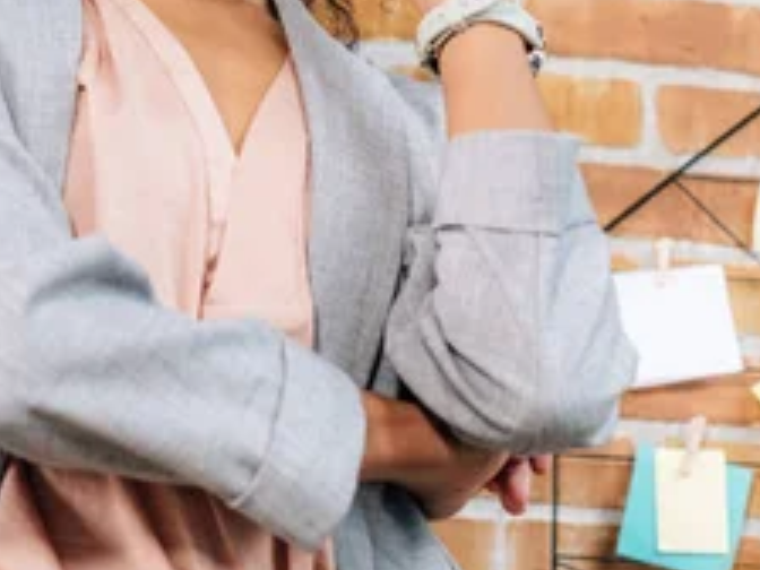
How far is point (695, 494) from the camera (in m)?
2.020
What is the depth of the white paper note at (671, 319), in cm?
206.2
